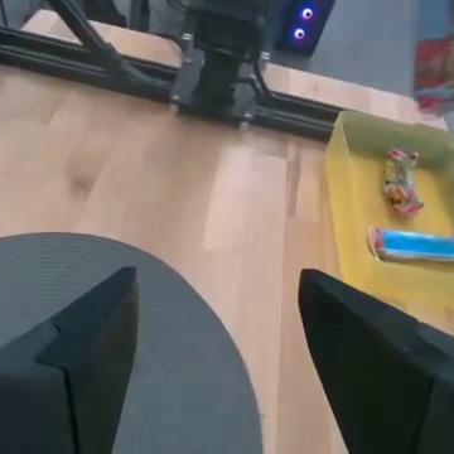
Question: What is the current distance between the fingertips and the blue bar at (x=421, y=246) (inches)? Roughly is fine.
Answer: Around 18 in

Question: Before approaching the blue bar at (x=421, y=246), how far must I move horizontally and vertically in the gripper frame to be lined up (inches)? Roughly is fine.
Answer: Right by 10 in and down by 5 in

